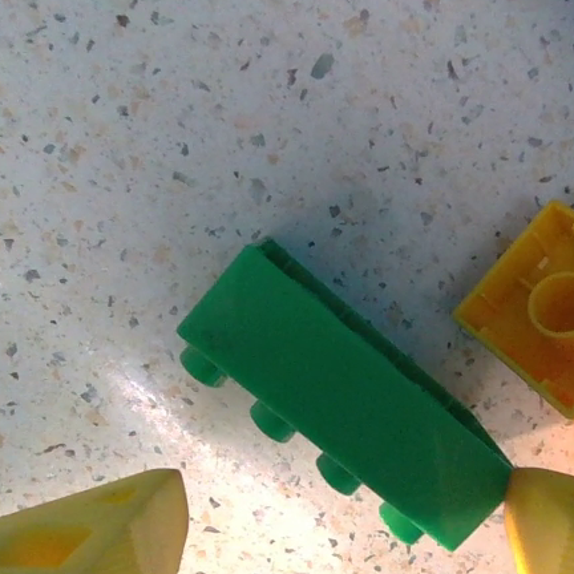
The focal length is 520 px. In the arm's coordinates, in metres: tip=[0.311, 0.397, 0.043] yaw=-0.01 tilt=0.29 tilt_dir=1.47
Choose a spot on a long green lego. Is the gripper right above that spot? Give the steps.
Long green lego: pixel (343, 396)
Spot straight below the gripper: (345, 494)
Error right in the image ≈ 0.000 m
Error up in the image ≈ 0.021 m
Image right, in the arm's axes = (cos(yaw), sin(yaw)) = (cos(-0.01), sin(-0.01)) = (1.000, -0.010)
Image up, in the arm's axes = (-sin(yaw), cos(yaw)) = (0.010, 1.000)
Move = error right × image right + error up × image up = 0.000 × (1.000, -0.010) + 0.021 × (0.010, 1.000) = (0.000, 0.021) m
Goal = tip + move = (0.311, 0.397) + (0.000, 0.021) = (0.311, 0.418) m
Length of the move = √(0.000² + 0.021²) = 0.021 m
Lined up (within 0.02 m)? 0.021 ≥ 0.02, so no
